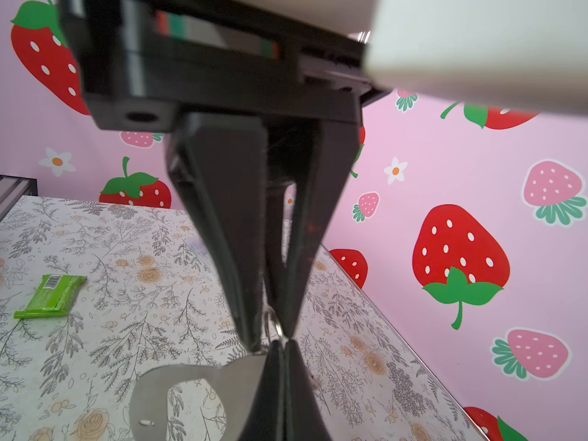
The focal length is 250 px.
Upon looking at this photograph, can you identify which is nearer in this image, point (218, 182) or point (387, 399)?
point (218, 182)

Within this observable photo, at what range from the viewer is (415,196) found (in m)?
0.586

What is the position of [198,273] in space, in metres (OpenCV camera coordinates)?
(-0.192, 0.100, 0.490)

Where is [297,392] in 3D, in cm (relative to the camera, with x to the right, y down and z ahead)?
(0.1, 4.4, 6.9)

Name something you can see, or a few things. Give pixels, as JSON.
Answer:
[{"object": "small metal ring", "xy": [271, 322]}, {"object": "keyring", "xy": [237, 372]}]

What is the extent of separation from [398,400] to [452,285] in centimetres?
23.0

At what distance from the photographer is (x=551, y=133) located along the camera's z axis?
0.409 metres

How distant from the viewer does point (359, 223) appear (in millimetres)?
713

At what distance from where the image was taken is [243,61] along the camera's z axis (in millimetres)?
63

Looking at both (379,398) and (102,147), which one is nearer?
(379,398)

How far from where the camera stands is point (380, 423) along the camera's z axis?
0.371 m

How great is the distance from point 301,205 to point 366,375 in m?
0.447

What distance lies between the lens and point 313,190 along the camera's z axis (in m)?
0.082

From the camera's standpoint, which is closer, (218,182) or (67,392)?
(218,182)

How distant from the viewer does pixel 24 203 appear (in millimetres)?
473

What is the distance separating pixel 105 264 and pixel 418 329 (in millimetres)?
635

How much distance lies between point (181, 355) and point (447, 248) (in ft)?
1.704

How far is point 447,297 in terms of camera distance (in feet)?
1.682
